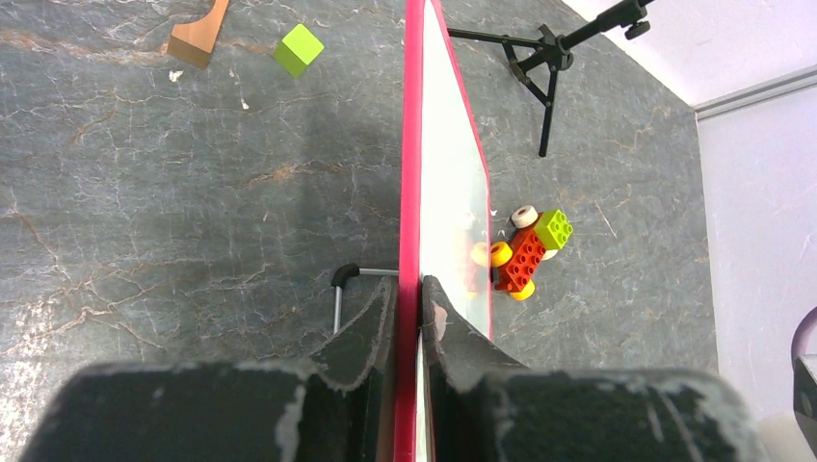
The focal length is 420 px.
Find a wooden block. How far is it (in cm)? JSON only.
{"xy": [191, 43], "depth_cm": 27.2}
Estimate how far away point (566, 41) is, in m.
0.439
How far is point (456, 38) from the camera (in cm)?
45.4
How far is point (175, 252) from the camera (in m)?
0.269
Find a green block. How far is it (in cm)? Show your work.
Position in the image: (299, 48)
Opposite edges: (282, 66), (312, 34)
Apparent span = √((312 − 282)² + (66 − 34)²) = 44 px
True span ≈ 3.4 cm
Depth = focal length × true span ÷ apparent span = 420 × 3.4 ÷ 44 = 32.5 cm
